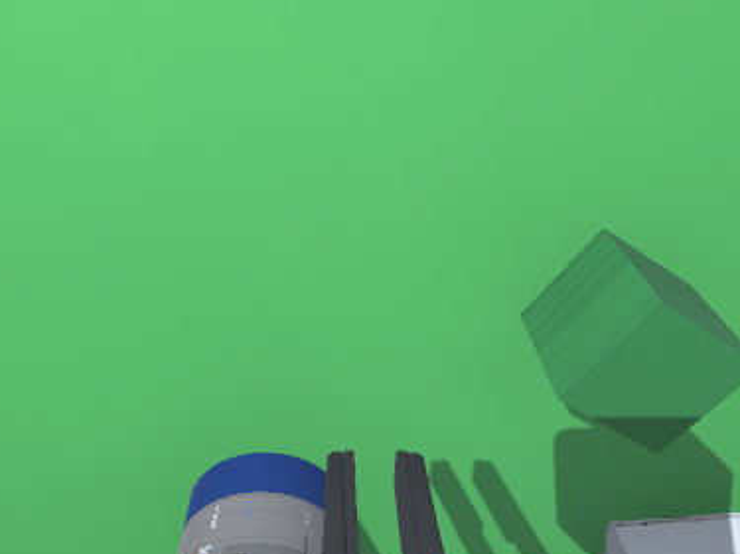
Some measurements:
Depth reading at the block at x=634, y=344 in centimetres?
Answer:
About 15.2 cm.
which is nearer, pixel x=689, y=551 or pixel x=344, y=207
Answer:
Pixel x=344, y=207 is closer to the camera.
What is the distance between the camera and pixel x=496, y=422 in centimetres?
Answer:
Its depth is about 21.0 cm.
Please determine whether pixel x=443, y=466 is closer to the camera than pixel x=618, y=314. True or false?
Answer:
false
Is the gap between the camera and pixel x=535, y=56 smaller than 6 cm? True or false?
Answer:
false
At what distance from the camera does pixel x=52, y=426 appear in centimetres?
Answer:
I'd say 20.1 cm.
